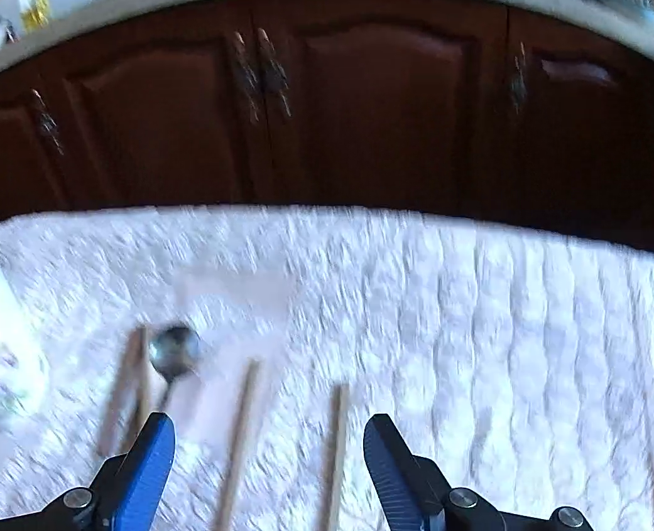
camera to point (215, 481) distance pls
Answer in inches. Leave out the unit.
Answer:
8
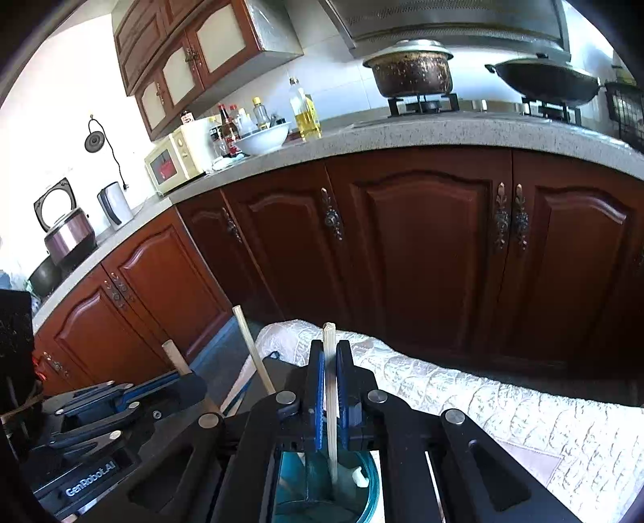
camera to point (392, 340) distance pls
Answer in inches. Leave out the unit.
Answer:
32
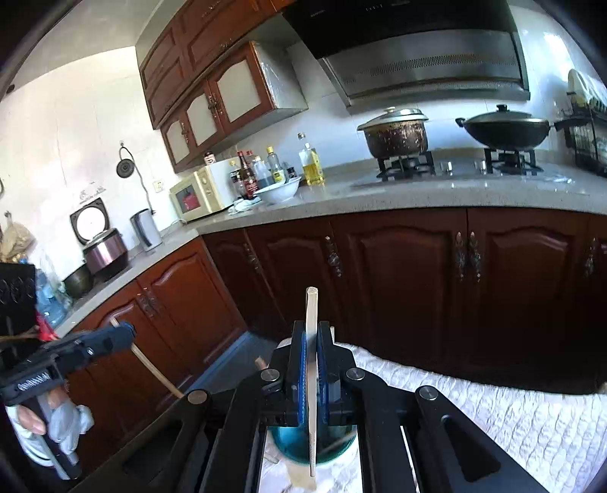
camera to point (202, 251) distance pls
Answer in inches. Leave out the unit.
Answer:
45
